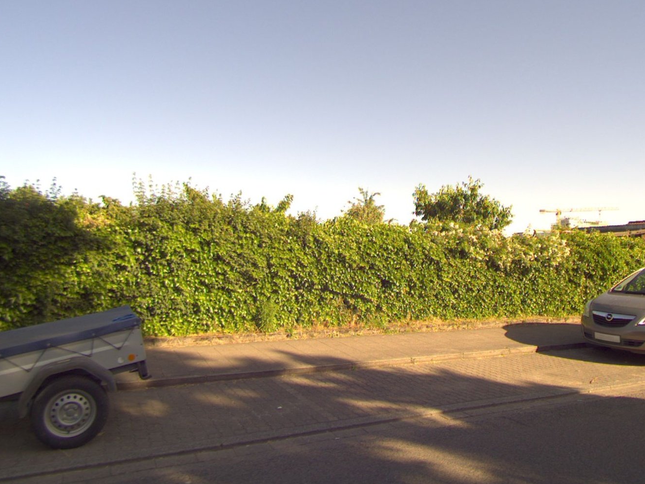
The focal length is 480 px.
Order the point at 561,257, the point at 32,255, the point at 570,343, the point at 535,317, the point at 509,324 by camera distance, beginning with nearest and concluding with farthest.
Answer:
the point at 32,255, the point at 570,343, the point at 509,324, the point at 535,317, the point at 561,257

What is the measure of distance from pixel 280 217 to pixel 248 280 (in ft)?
4.13

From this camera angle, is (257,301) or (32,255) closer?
(32,255)

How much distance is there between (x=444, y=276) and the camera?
1031cm

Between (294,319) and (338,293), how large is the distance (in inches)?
46.3

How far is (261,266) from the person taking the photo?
8514 millimetres

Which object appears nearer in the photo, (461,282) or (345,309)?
(345,309)

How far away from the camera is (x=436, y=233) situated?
34.0 feet

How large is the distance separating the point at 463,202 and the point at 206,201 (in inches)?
548

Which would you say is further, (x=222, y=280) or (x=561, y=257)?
(x=561, y=257)

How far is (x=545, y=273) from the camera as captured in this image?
11.5 metres

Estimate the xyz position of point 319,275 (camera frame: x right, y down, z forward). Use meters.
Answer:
(-0.06, 0.62, 9.09)

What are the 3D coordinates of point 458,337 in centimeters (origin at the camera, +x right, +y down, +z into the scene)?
(218, 147, 759)

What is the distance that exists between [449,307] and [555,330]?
2219mm

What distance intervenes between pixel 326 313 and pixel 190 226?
286cm

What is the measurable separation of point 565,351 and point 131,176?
7.33 meters

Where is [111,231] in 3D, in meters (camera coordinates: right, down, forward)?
(-3.28, -0.16, 7.57)

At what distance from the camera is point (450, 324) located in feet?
28.6

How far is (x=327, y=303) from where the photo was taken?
29.7 ft

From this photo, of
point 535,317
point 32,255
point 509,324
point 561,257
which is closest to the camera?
point 32,255

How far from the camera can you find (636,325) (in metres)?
7.26

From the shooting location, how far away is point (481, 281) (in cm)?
1070

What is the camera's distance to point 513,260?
36.9ft
